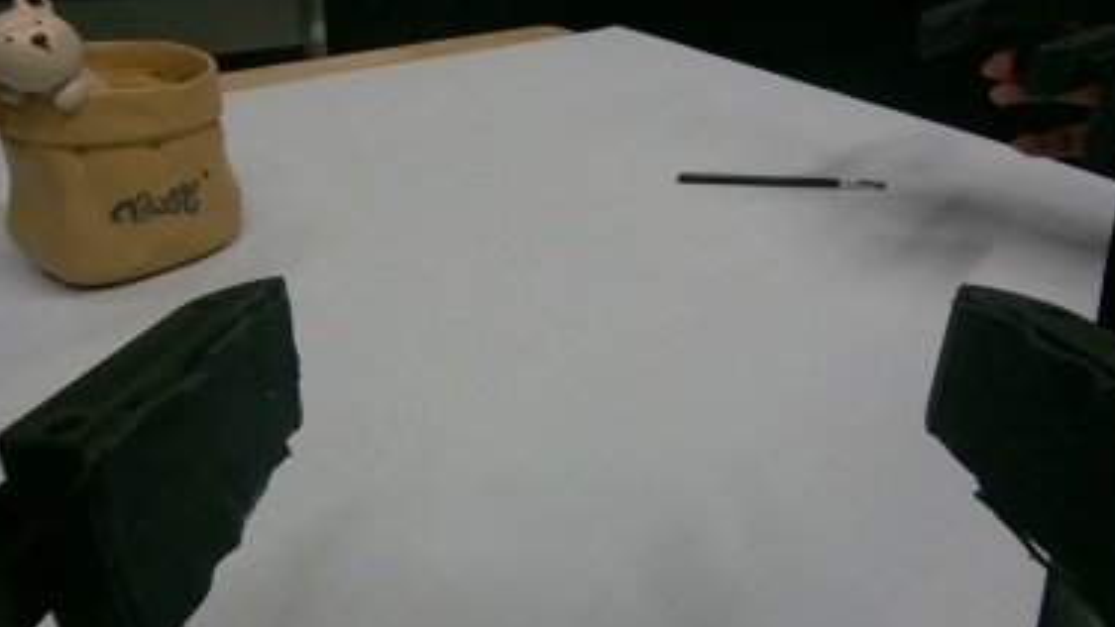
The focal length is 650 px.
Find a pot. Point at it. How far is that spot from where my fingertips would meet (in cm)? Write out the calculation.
Where the fingertips would meet: at (608, 325), depth ≈ 11.4 cm
Pot: at (117, 161), depth ≈ 23.6 cm
Ahead = object depth − fingertip depth = 23.6 − 11.4 = 12.2 cm
Right of the fingertips ≈ -17.0 cm
Down from the fingertips ≈ -5.2 cm
Total distance = √(ahead² + right² + down²) = √(12.2² + (-17.0)² + (-5.2)²) = 21.6 cm
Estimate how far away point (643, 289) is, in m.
0.30
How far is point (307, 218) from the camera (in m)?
0.32
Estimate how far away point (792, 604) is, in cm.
17.9
